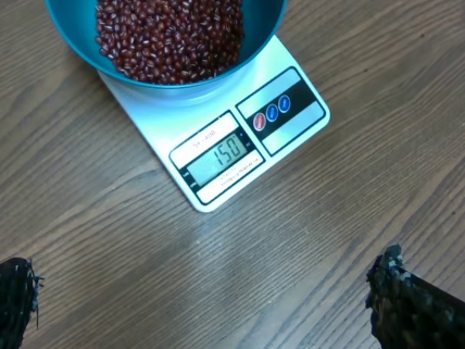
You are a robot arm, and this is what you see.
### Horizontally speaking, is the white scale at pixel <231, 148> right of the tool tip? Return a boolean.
True

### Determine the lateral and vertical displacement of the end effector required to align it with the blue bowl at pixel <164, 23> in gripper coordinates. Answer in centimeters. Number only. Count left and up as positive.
+3.3, +4.3

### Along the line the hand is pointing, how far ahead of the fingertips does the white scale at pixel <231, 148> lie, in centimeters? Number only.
20.7

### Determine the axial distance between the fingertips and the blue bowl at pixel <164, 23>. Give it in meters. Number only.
0.223

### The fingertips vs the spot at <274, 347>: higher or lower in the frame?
Higher

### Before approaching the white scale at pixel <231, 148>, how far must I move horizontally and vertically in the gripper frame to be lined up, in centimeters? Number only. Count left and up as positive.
-2.2, -5.8

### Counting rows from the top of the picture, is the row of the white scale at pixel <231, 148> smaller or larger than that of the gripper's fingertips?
Smaller

